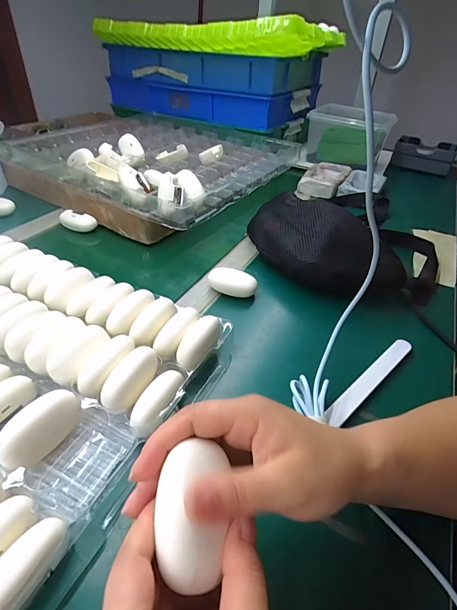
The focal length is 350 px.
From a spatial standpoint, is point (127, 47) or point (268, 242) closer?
point (268, 242)

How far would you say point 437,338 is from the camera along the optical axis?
438 millimetres

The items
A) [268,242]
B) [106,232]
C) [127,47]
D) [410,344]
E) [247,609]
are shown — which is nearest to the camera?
[247,609]

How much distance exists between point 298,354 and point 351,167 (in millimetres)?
605

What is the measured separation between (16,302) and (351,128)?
80.9cm

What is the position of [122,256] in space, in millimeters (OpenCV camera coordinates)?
(-189, -87, 618)

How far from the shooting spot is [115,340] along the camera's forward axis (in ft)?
1.154

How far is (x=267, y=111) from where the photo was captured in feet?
2.703

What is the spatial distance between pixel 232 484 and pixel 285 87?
90.4cm

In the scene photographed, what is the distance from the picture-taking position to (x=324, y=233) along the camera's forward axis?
47.5 cm

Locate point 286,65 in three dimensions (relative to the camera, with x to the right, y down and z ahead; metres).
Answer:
(0.126, -0.521, 0.754)

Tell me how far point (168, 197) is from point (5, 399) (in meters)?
0.347

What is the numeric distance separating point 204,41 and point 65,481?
0.857 metres

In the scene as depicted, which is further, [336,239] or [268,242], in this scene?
[268,242]

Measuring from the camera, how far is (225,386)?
14.49 inches

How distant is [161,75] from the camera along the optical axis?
86.9 centimetres

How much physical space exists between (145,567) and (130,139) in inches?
27.89

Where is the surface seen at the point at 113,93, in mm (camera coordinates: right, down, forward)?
(-325, -599, 978)

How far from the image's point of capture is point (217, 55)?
30.18 inches

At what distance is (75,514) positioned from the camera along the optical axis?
0.258m

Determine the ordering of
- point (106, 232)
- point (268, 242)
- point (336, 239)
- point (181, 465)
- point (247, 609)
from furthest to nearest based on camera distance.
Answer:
1. point (106, 232)
2. point (268, 242)
3. point (336, 239)
4. point (181, 465)
5. point (247, 609)

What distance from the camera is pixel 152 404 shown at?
0.310m

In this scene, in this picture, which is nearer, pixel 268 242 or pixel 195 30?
pixel 268 242
